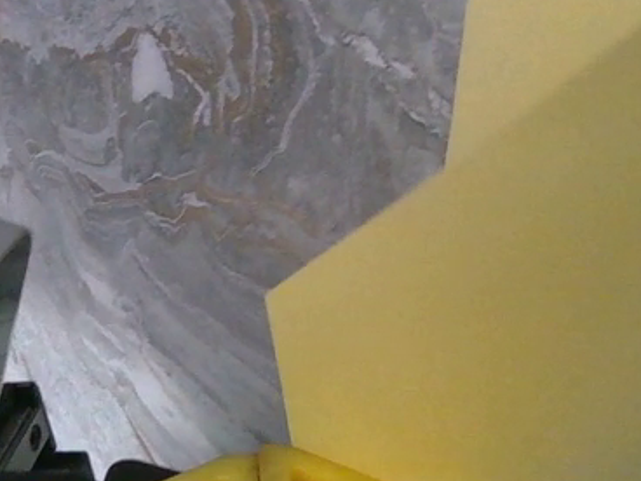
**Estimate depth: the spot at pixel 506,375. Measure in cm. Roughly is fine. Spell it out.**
Ten centimetres.

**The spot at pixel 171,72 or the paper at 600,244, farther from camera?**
The spot at pixel 171,72.

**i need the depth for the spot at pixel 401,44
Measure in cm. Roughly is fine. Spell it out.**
Eleven centimetres.

